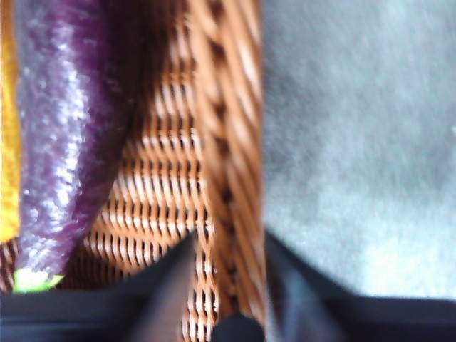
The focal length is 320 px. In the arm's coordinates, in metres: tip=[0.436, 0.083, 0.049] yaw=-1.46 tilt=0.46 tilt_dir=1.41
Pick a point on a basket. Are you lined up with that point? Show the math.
Basket: pixel (189, 177)
Where the gripper would land: (236, 247)
Gap right in the picture ≈ -0.036 m
Gap up in the picture ≈ 0.017 m
Picture right, in the arm's axes = (cos(yaw), sin(yaw)) = (cos(-1.46), sin(-1.46)) = (0.111, -0.994)
Picture up, in the arm's axes = (-sin(yaw), cos(yaw)) = (0.994, 0.111)
Move = gap right × picture right + gap up × picture up = -0.036 × (0.111, -0.994) + 0.017 × (0.994, 0.111) = (0.013, 0.038) m
Goal = tip + move = (0.436, 0.083) + (0.013, 0.038) = (0.449, 0.121) m
Length of the move = √(0.013² + 0.038²) = 0.040 m
Lined up (within 0.02 m)? 0.040 ≥ 0.02, so no
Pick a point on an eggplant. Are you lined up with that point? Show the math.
Eggplant: pixel (78, 45)
Where the gripper would land: (236, 247)
Gap right in the picture ≈ -0.050 m
Gap up in the picture ≈ 0.072 m
Picture right, in the arm's axes = (cos(yaw), sin(yaw)) = (cos(-1.46), sin(-1.46)) = (0.111, -0.994)
Picture up, in the arm's axes = (-sin(yaw), cos(yaw)) = (0.994, 0.111)
Move = gap right × picture right + gap up × picture up = -0.050 × (0.111, -0.994) + 0.072 × (0.994, 0.111) = (0.066, 0.058) m
Goal = tip + move = (0.436, 0.083) + (0.066, 0.058) = (0.502, 0.141) m
Length of the move = √(0.066² + 0.058²) = 0.088 m
Lined up (within 0.02 m)? 0.088 ≥ 0.02, so no
